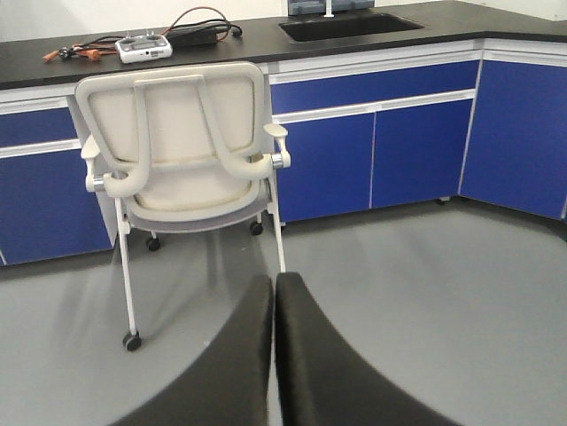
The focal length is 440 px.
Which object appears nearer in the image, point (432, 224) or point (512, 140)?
point (512, 140)

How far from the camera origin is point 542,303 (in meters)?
1.403

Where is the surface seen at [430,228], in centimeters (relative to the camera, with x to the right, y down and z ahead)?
(63.5, 13.7, 178.4)

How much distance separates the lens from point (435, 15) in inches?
72.14

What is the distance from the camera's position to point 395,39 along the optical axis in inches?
59.43

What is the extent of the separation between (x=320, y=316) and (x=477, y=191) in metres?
1.925

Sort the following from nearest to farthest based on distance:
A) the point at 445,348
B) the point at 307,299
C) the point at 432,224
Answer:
the point at 307,299 < the point at 445,348 < the point at 432,224

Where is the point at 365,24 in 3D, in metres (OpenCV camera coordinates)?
(0.394, -0.728, 1.886)

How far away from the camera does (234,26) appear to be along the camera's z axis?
1710mm

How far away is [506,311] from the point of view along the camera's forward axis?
4.551 feet

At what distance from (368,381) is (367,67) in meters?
1.558

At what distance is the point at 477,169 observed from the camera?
1779mm

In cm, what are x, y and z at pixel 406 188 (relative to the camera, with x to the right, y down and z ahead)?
(54.7, -2.5, 180.9)

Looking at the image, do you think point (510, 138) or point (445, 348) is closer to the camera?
point (445, 348)

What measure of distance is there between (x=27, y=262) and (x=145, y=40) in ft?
3.222

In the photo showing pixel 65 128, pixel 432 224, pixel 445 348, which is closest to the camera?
pixel 445 348

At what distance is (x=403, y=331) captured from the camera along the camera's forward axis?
1.352 m

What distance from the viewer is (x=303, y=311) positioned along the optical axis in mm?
94

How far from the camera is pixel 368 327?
137.8cm

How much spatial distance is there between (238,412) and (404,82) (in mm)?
1647

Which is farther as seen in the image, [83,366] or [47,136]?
[47,136]

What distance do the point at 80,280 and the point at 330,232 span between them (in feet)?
3.227

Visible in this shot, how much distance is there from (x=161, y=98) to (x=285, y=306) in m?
0.961
